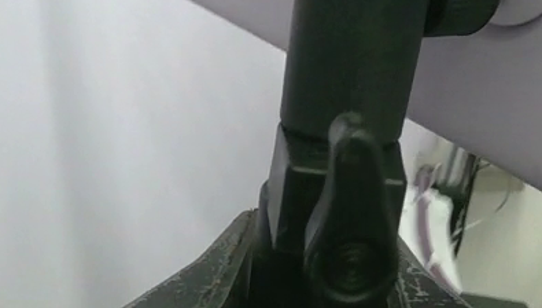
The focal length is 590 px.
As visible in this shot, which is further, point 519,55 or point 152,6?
point 152,6

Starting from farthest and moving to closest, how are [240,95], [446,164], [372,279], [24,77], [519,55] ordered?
[446,164] → [240,95] → [24,77] → [519,55] → [372,279]

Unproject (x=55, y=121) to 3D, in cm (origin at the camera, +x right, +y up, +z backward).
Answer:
(-18.0, 2.7, -52.8)

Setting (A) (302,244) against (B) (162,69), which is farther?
(B) (162,69)

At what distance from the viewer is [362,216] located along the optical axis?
8.7 centimetres

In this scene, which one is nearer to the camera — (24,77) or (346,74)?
(346,74)

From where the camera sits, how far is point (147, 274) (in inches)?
24.49

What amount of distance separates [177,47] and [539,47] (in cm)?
46.1

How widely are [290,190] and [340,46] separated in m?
0.024

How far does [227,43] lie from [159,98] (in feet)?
0.260

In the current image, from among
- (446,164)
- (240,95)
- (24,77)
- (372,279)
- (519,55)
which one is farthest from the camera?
(446,164)

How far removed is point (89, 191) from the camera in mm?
564

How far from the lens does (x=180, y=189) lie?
1.968 feet

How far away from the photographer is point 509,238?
108.6 centimetres

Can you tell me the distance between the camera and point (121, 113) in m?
0.547

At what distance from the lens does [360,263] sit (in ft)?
0.301

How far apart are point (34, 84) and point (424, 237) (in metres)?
0.342

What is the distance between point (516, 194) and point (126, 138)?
0.745 metres

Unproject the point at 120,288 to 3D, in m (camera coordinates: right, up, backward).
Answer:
(-0.149, -0.134, -0.615)

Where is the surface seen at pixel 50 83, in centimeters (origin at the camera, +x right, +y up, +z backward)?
(-18.0, 5.8, -51.4)

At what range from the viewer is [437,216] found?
505mm

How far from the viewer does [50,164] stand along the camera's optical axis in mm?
539

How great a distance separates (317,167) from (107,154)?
0.485m
